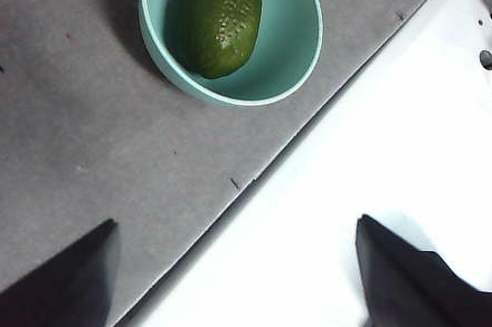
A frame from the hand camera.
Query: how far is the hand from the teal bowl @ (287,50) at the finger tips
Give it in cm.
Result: 23.5
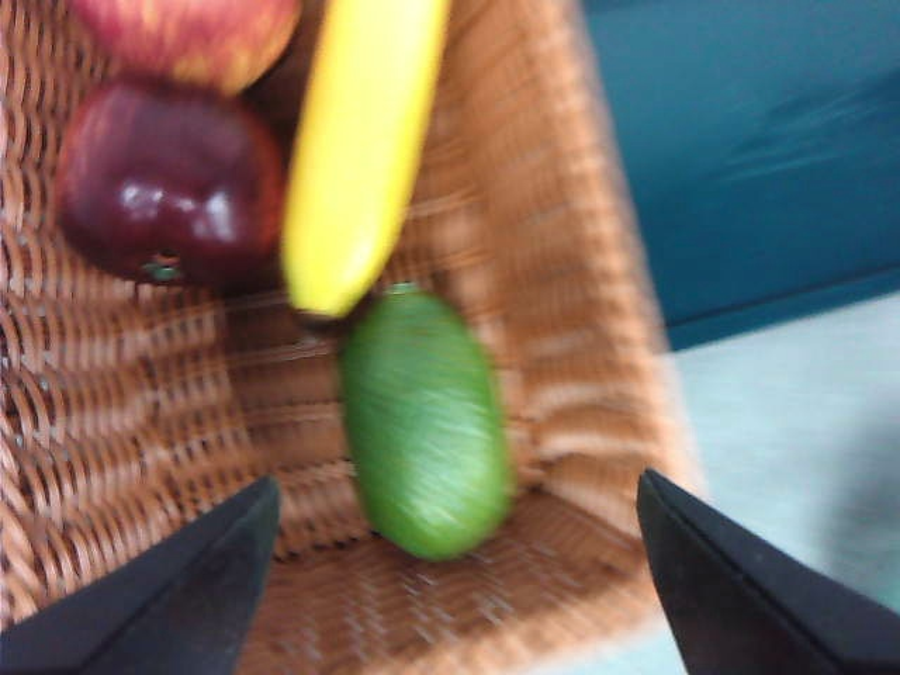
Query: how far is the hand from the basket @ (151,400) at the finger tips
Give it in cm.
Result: 14.2
